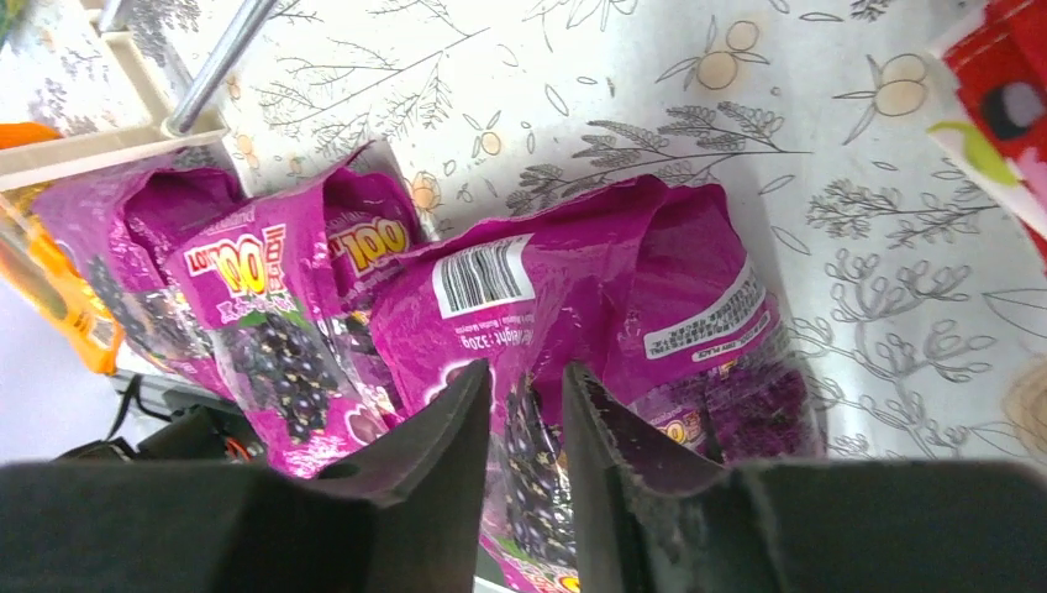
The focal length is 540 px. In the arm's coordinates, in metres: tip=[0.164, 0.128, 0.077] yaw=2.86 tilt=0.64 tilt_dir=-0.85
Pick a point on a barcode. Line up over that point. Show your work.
Barcode: at (482, 281)
Where the gripper would land: (525, 368)
Gap right in the image: about -0.028 m
Gap up in the image: about 0.012 m
Image right, in the arm's axes = (cos(yaw), sin(yaw)) = (cos(2.86), sin(2.86)) = (-0.961, 0.278)
Image up, in the arm's axes = (-sin(yaw), cos(yaw)) = (-0.278, -0.961)
Move = gap right * image right + gap up * image up = -0.028 * (-0.961, 0.278) + 0.012 * (-0.278, -0.961) = (0.024, -0.019) m
Goal = tip + move = (0.164, 0.128) + (0.024, -0.019) = (0.188, 0.109) m
Length of the move = sqrt(0.024^2 + (-0.019)^2) = 0.031 m
Lined up before the move (within 0.02 m)? 0.031 >= 0.02, so no
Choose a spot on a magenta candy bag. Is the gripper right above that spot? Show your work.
Magenta candy bag: at (609, 283)
Where the gripper would land: (525, 368)
Gap right in the image: about 0.017 m
Gap up in the image: about 0.026 m
Image right, in the arm's axes = (cos(yaw), sin(yaw)) = (cos(2.86), sin(2.86)) = (-0.961, 0.278)
Image up, in the arm's axes = (-sin(yaw), cos(yaw)) = (-0.278, -0.961)
Move = gap right * image right + gap up * image up = 0.017 * (-0.961, 0.278) + 0.026 * (-0.278, -0.961) = (-0.024, -0.020) m
Goal = tip + move = (0.164, 0.128) + (-0.024, -0.020) = (0.140, 0.108) m
Length of the move = sqrt((-0.024)^2 + (-0.020)^2) = 0.031 m
Lined up (within 0.02 m)? 0.031 >= 0.02, so no
